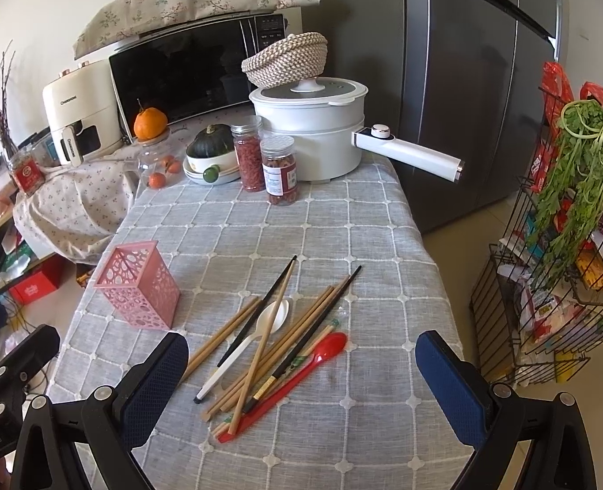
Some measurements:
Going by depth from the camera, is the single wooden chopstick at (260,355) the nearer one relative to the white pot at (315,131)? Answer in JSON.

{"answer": true}

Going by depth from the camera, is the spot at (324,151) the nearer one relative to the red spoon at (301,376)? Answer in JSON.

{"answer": false}

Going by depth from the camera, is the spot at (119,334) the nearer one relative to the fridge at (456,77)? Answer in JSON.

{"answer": true}

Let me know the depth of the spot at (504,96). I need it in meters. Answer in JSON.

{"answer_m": 0.556}

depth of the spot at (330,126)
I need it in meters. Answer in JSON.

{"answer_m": 0.443}

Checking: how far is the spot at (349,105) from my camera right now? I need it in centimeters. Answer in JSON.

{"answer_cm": 42.6}

